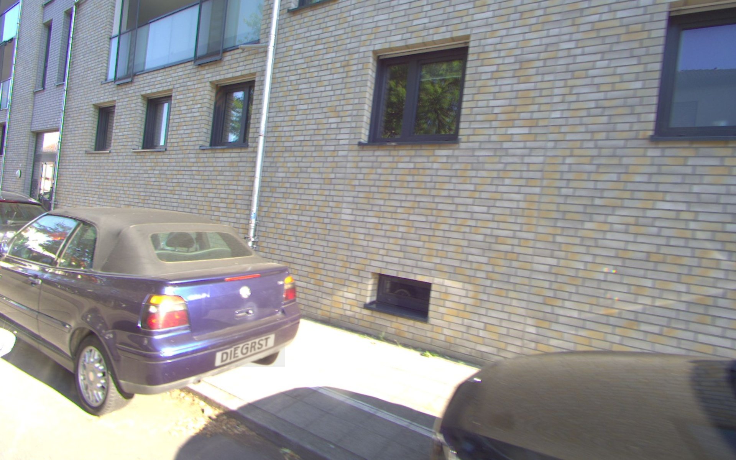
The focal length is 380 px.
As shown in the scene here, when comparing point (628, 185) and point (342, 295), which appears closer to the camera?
point (628, 185)

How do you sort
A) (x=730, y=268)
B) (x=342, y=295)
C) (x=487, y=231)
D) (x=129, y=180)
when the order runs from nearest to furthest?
(x=730, y=268), (x=487, y=231), (x=342, y=295), (x=129, y=180)

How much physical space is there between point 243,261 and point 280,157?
123 inches

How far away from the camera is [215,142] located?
24.5 ft

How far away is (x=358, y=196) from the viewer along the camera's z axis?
5.27m

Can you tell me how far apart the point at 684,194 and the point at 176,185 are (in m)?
8.07

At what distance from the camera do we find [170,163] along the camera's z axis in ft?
26.0

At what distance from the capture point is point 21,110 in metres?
13.5

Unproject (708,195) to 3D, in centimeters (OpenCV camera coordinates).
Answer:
(303, -39, 338)

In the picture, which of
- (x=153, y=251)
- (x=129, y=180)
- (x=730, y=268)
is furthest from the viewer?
(x=129, y=180)

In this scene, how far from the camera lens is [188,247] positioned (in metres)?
3.20

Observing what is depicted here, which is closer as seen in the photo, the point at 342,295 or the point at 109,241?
the point at 109,241

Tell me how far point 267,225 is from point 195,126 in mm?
2935

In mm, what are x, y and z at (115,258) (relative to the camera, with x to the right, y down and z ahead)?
(-1878, 134, 2797)

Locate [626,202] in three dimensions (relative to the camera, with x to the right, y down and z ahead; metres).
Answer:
(2.51, -0.35, 3.69)

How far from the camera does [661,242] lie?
354 centimetres

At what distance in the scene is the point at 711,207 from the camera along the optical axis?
3.38 metres

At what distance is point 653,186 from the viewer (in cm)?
358

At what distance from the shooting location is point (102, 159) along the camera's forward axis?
969 cm

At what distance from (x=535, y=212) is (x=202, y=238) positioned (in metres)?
3.39

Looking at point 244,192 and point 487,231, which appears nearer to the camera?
point 487,231

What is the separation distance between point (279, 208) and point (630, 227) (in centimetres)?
468

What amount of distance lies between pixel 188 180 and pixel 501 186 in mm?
6051
